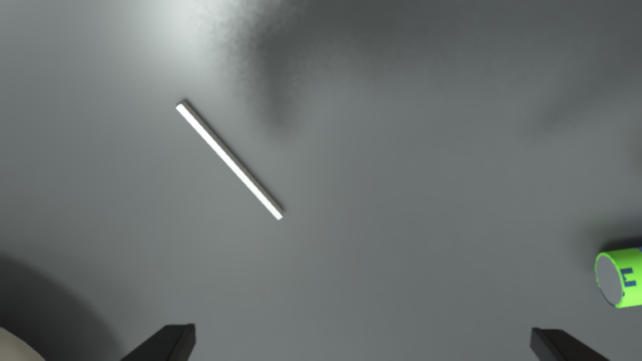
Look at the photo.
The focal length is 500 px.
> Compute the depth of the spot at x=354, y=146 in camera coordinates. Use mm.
Maybe 214 millimeters.
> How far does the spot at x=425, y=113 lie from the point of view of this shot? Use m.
0.207 meters or so.
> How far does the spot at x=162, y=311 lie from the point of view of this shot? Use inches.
Roughly 10.2 inches.
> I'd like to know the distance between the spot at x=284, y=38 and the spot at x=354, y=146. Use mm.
It comes to 54 millimeters.
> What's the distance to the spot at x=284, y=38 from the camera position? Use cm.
It's roughly 19.0 centimeters from the lens.
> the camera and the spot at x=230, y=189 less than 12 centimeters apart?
No
